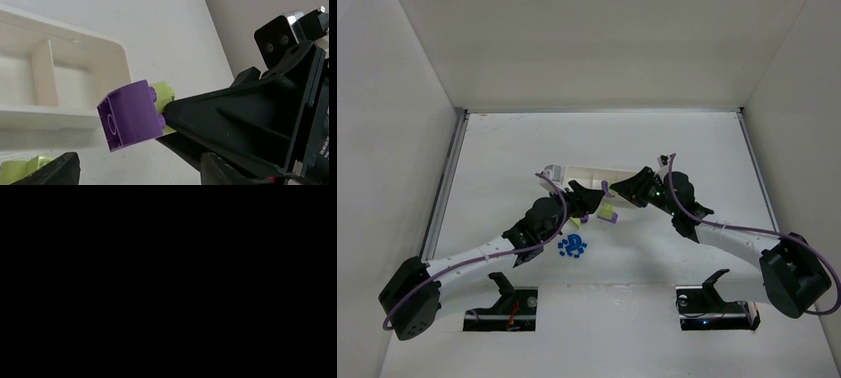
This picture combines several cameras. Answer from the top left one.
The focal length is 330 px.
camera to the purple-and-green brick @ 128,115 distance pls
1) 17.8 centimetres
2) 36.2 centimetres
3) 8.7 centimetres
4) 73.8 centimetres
1
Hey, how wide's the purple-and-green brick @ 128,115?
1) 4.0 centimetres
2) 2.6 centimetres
1
